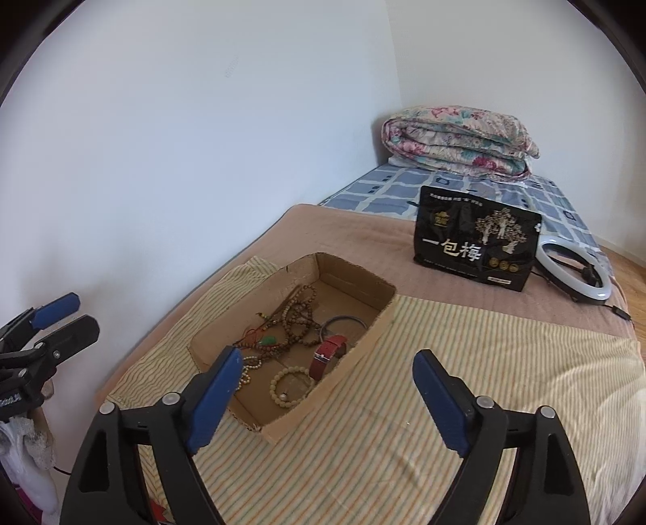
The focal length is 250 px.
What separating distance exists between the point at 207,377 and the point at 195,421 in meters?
0.021

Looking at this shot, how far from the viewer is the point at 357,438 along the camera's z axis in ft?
0.777

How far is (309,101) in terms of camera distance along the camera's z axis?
0.631 metres

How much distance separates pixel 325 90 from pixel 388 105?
2.037 ft

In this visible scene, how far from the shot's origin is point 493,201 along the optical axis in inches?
13.05

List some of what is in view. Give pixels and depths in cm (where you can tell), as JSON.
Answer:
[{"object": "ring light", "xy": [573, 271]}, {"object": "folded floral quilt", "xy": [456, 141], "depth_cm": 86.2}, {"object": "black printed bag", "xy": [477, 242], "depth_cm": 37.6}, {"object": "brown blanket", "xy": [363, 238], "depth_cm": 55.8}]

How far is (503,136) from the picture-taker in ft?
2.273

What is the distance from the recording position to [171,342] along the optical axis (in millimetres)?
383

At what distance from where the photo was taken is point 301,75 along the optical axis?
56.0 centimetres

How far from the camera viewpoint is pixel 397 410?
0.838 feet

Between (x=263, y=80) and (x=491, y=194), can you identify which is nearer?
(x=263, y=80)

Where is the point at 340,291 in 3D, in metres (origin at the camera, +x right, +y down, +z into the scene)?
(0.026, 0.018, 0.419)

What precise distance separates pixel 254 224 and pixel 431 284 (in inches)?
17.70

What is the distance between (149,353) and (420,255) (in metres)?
0.547

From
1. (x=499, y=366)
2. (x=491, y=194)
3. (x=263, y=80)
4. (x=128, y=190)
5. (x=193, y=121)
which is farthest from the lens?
(x=491, y=194)

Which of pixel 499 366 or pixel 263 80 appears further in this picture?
pixel 263 80

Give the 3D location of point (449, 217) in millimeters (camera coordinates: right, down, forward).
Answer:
(220, -112, 392)

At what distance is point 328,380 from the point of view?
0.251m
